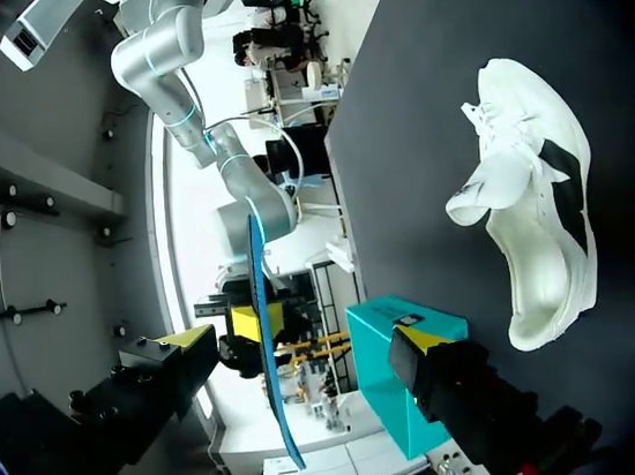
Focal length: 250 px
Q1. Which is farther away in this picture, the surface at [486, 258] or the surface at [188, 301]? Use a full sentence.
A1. Checking the surface at [486, 258] against the surface at [188, 301], the farther from the camera turns out to be the surface at [188, 301].

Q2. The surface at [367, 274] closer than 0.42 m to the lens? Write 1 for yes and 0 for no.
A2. 0

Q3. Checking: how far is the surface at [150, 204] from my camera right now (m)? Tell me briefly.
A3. The surface at [150, 204] sits 2.58 m from the camera.

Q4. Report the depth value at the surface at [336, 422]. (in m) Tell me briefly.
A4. The depth of the surface at [336, 422] is 2.60 m.

